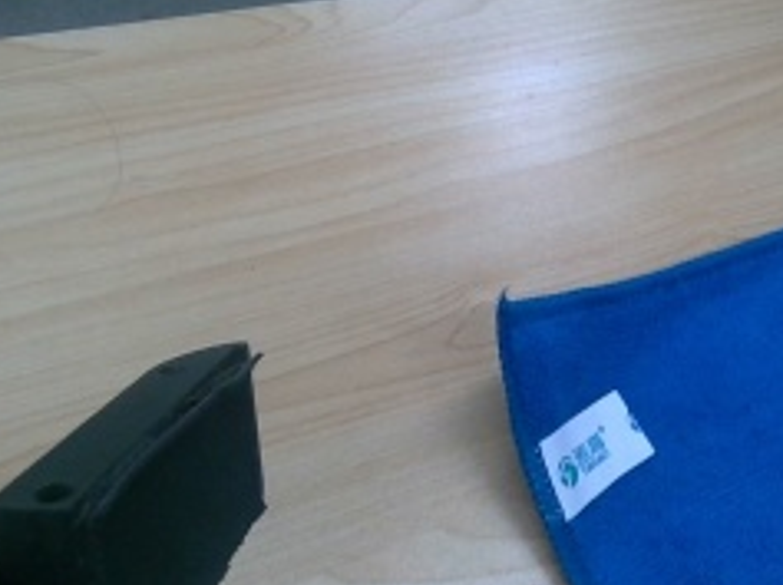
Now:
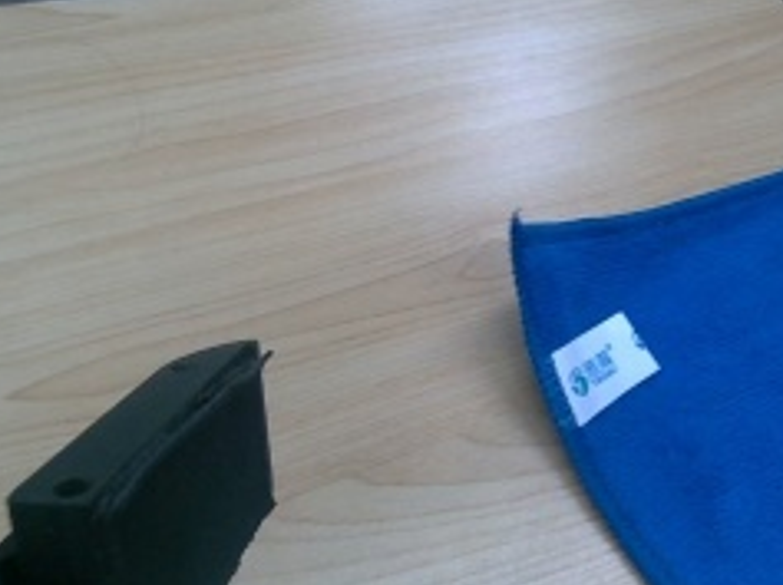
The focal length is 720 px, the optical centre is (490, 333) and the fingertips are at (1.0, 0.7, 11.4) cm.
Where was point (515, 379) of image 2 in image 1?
[500, 462]
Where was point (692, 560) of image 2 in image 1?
out of view
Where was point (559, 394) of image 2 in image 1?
[547, 487]
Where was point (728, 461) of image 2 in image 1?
[725, 557]
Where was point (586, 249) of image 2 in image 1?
[580, 322]
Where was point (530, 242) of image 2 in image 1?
[519, 322]
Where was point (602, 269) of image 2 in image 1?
[597, 342]
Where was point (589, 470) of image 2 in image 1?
[576, 569]
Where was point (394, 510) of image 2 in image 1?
out of view
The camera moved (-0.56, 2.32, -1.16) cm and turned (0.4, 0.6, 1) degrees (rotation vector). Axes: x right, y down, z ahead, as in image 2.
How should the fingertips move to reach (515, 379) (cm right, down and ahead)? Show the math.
Match in image 1: (500, 462)
Lens distortion: small
With the camera's turn undone = (500, 462) rotated by (-0.4, -0.6, -1) degrees = (495, 467)
Parallax in y = 467 - 379 = 88 px
Pixels from centre = 467 - 333 = 134 px
Depth = (focal length * move down - pixels from centre * move ahead) / parallax = (720 * 2.32 - 134 * (-1.16)) / 88 = (1670.4 - (-155.44)) / 88 = 1825.84 / 88 = 20.7 cm
Right of the camera = (x - centre x) * depth / focal length = (515 - 490) * 20.7 / 720 = 0.7 cm
Down from the camera = (y - centre y) * depth / focal length = (379 - 333) * 20.7 / 720 = 1.3 cm
Offset = (right, down, depth) - fingertips = (0.7, 1.3, 20.7) - (1.0, 0.7, 11.4) = (-0.3, 0.6, 9.3) cm
Between the fingers? no
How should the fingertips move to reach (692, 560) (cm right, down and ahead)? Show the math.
Match in image 1: out of view, so can't triangulate
Estimated depth: about 18.0 cm
Right of the camera = (x - centre x) * depth / focal length = (692 - 490) * 18.0 / 720 = 5.0 cm
Down from the camera = (y - centre y) * depth / focal length = (560 - 333) * 18.0 / 720 = 5.7 cm
Offset = (right, down, depth) - fingertips = (5.0, 5.7, 18.0) - (1.0, 0.7, 11.4) = (4.0, 5.0, 6.6) cm
Between the fingers? no
